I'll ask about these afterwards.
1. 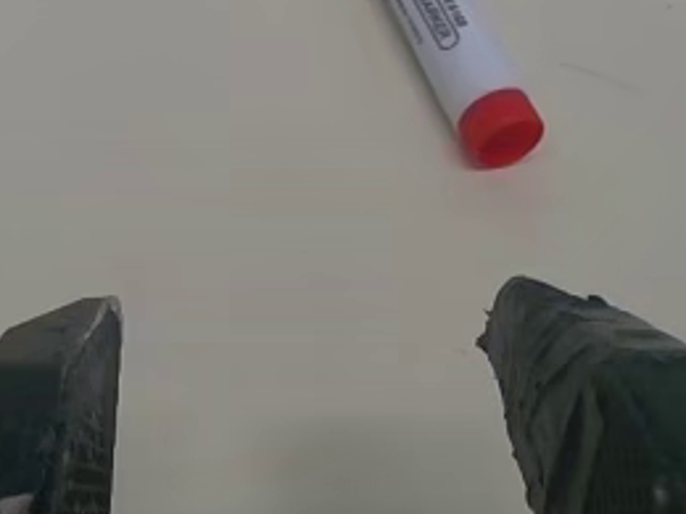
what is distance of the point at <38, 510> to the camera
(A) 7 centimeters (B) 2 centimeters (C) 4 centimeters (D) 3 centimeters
(A) 7 centimeters
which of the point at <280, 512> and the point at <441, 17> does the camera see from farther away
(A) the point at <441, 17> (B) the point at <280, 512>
(A) the point at <441, 17>
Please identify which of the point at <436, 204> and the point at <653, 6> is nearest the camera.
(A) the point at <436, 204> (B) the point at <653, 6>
(A) the point at <436, 204>
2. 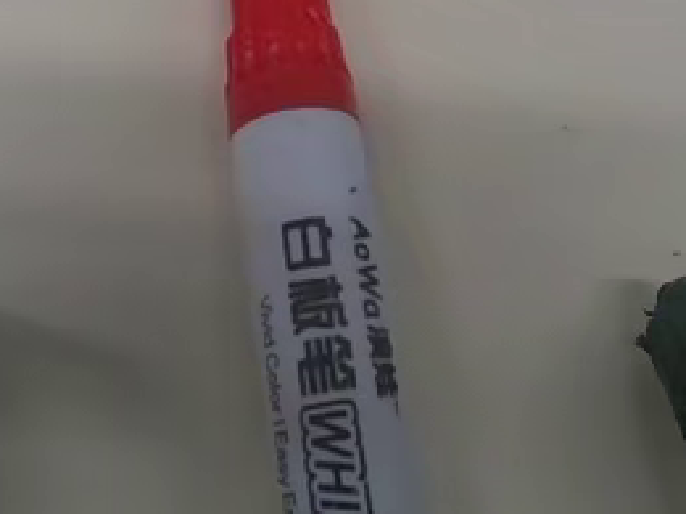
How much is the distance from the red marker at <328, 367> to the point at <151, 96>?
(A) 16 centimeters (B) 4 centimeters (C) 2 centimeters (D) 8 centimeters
(B) 4 centimeters
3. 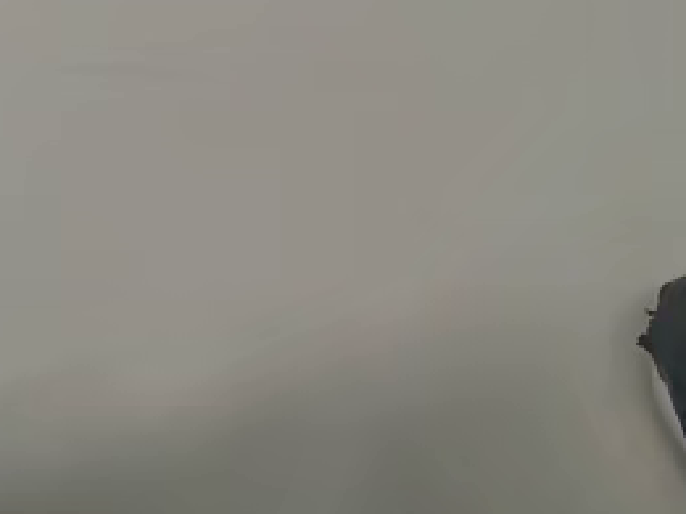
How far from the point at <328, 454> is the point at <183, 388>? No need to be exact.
2 centimeters
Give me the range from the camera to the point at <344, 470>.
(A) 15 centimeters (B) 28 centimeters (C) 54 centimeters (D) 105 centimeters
(A) 15 centimeters
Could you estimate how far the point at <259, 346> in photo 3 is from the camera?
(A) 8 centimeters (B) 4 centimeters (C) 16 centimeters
(C) 16 centimeters
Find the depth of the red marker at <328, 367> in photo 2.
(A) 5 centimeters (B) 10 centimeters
(B) 10 centimeters
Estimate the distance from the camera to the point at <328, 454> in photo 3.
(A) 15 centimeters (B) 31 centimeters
(A) 15 centimeters
